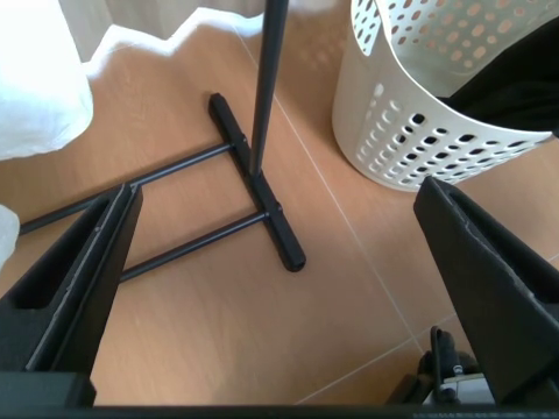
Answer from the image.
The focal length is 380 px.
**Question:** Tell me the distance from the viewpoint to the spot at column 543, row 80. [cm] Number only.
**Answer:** 59.9

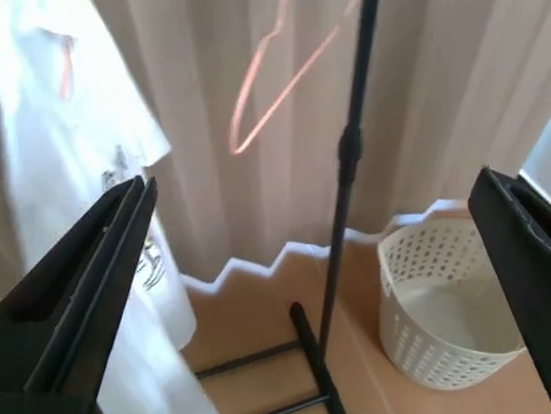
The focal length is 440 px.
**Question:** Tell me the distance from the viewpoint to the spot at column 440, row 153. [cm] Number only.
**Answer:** 136.8

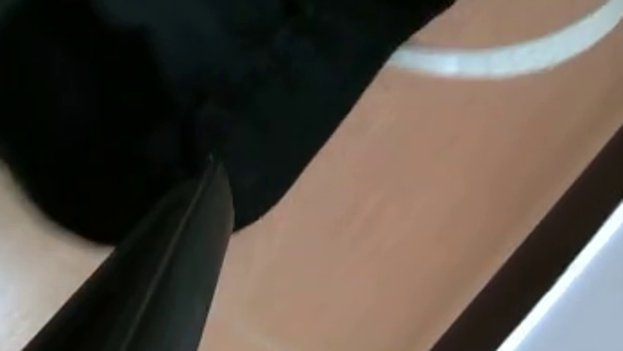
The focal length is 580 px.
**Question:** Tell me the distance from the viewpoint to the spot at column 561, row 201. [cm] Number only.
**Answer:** 74.1

